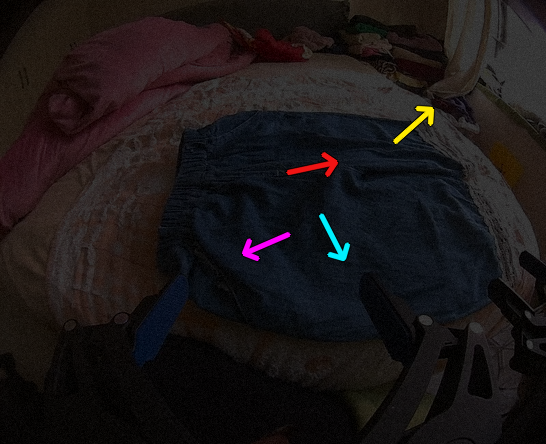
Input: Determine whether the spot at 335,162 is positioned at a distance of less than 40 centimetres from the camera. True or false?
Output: true
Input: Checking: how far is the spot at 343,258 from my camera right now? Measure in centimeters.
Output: About 18.5 centimetres.
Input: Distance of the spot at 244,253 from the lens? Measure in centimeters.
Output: It's 17.0 centimetres away.
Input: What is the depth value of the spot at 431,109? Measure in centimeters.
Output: About 53.2 centimetres from the camera.
